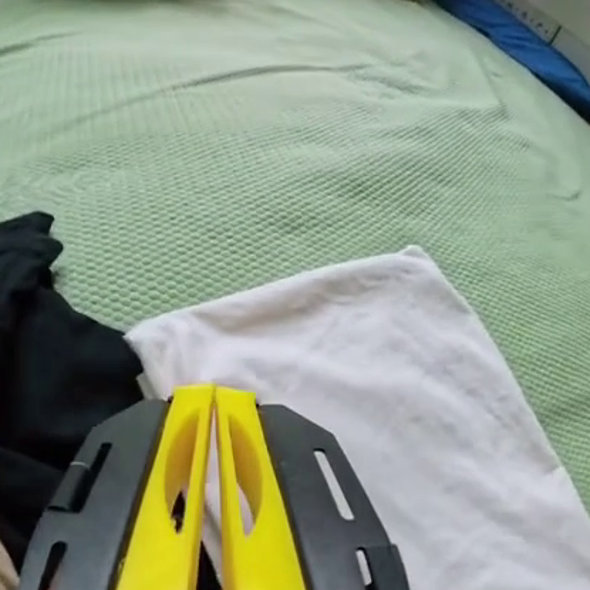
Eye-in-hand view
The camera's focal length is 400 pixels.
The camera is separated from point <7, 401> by 6 inches.
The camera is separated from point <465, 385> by 11 inches.
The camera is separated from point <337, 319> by 10 inches.
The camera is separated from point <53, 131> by 12 inches.
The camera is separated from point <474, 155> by 19 inches.
